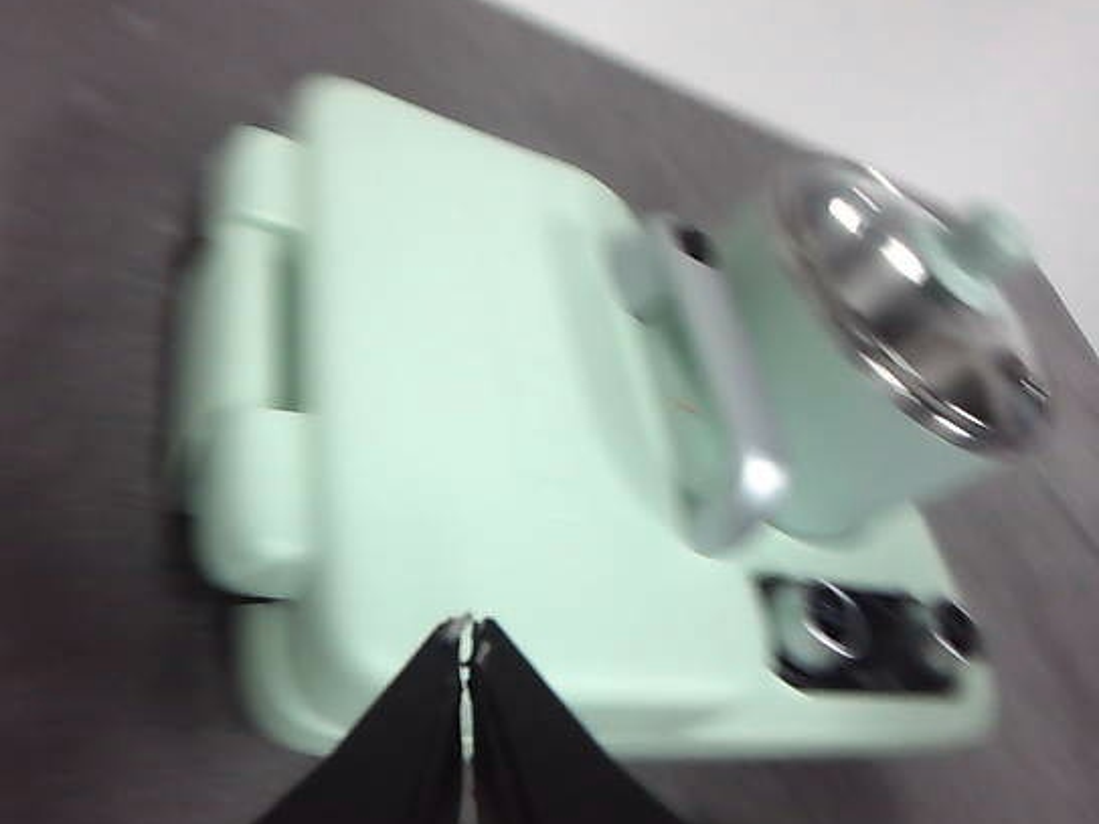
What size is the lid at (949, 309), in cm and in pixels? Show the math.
Real span ~ 14.7 cm
Edges: (827, 160), (1040, 420)
Apparent span = sqrt((1040 - 827)**2 + (420 - 160)**2) = 336 px
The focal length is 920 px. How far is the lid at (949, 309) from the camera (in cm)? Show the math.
Depth = focal length * real span / apparent span = 920 * 14.7 / 336 = 40.2 cm
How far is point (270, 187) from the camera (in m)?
0.325
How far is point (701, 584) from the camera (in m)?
0.309
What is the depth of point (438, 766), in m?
0.094
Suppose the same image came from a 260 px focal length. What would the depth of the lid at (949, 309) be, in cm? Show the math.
Depth = focal length * real span / apparent span = 260 * 14.7 / 336 = 11.4 cm
